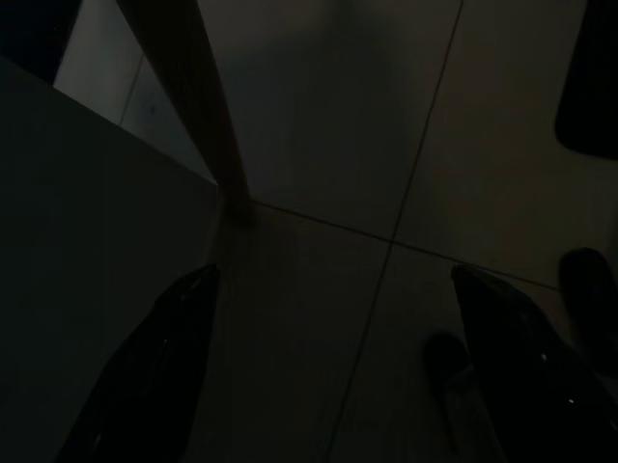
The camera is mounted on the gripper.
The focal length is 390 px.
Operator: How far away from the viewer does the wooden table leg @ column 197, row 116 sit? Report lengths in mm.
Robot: ~373 mm
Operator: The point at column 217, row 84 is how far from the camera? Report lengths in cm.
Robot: ~35.9 cm
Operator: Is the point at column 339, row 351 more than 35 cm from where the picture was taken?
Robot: yes
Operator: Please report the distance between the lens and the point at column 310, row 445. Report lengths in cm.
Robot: ~68.2 cm
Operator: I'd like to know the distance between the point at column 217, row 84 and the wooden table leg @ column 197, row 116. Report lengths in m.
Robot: ~0.037 m
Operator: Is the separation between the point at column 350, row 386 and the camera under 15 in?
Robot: no
